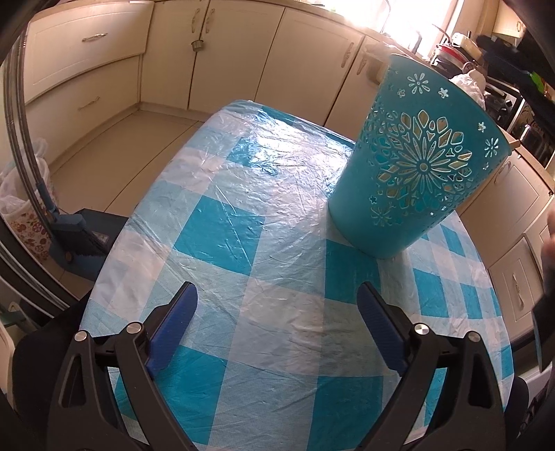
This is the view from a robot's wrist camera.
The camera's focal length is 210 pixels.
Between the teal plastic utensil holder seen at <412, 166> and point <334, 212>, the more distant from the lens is point <334, 212>.
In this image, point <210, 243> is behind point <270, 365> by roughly 4cm.
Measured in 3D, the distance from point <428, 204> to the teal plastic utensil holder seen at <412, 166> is 3cm.
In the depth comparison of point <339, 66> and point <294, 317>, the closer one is point <294, 317>.
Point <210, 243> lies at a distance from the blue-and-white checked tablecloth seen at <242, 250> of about 2cm.
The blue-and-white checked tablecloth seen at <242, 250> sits 15cm from the camera.
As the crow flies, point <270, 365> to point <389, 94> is 19cm.
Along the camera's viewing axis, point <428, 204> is 12cm out.
